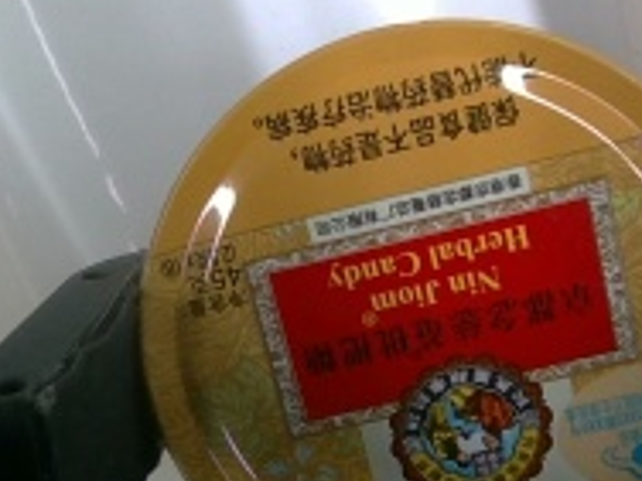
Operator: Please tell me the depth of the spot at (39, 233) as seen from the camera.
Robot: about 169 millimetres
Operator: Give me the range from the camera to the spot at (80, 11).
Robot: about 160 millimetres
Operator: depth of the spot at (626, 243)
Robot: about 75 millimetres
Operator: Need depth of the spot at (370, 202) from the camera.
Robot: about 75 millimetres
